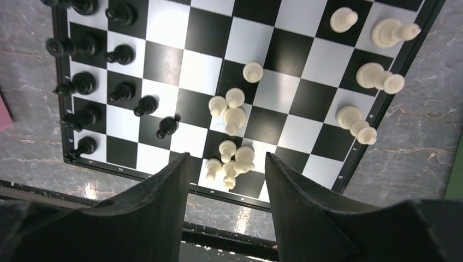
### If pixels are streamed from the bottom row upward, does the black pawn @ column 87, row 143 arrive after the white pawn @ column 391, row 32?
no

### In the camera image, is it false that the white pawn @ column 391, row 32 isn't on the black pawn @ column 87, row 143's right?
yes

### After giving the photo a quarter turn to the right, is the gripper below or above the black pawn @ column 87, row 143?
below

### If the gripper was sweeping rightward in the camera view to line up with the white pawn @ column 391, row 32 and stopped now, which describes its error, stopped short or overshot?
stopped short

